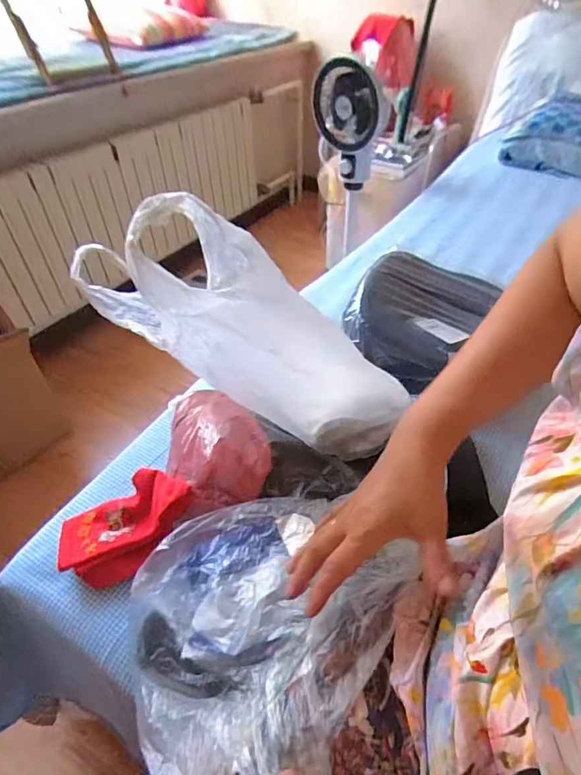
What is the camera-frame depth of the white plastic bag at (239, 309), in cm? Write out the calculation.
Edge pixels: (81, 245), (383, 446)
True size parallel to the image plane ≈ 37.6 cm
Size in pixels = √((383 − 81)² + (446 − 245)²) = 363 px
Focal length ≈ 460 px
Distance from the camera = focal length × true size / size in pixels = 460 × 37.6 / 363 = 47.6 cm
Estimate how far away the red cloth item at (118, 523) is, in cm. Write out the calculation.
Edge pixels: (59, 571), (188, 482)
True size parallel to the image plane ≈ 17.4 cm
Size in pixels = √((188 − 59)² + (571 − 482)²) = 157 px
Distance from the camera = focal length × true size / size in pixels = 460 × 17.4 / 157 = 51.0 cm
